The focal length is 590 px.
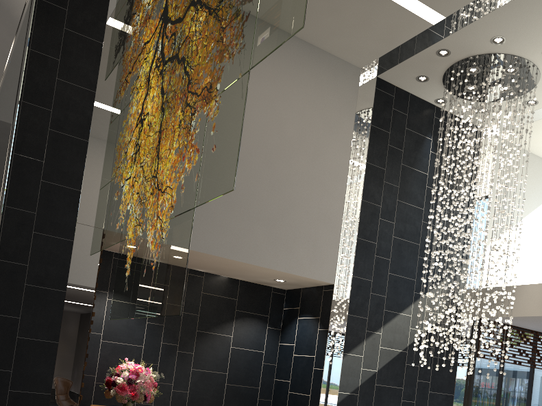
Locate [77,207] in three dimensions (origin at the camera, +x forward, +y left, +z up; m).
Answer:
(6.68, 2.10, -0.07)

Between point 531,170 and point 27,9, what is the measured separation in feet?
32.9

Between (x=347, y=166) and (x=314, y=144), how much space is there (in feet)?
1.98

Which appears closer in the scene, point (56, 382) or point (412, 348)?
point (56, 382)

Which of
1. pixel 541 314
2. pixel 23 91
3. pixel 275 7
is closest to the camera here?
pixel 275 7

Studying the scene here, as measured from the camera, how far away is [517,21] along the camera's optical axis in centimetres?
761

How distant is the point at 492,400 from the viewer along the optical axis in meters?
9.45

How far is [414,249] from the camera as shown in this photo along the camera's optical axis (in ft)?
29.8

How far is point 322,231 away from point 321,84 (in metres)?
2.01

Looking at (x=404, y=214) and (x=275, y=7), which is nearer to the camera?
(x=275, y=7)

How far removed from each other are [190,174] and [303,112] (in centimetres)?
532

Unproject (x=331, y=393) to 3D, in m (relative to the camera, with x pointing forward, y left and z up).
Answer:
(7.87, -0.84, -2.61)

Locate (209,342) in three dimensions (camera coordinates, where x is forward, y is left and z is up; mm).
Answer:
(8498, 914, -2015)

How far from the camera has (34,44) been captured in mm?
6835

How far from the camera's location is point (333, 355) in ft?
26.3

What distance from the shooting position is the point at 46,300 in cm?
631

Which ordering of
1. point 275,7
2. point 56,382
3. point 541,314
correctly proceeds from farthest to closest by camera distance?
point 541,314 > point 56,382 > point 275,7

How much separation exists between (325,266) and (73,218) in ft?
11.0

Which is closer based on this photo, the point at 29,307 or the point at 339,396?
the point at 29,307

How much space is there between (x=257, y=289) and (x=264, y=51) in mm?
6525

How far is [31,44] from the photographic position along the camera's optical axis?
682 cm

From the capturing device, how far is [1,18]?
238 centimetres

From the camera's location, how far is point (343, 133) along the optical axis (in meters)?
8.76
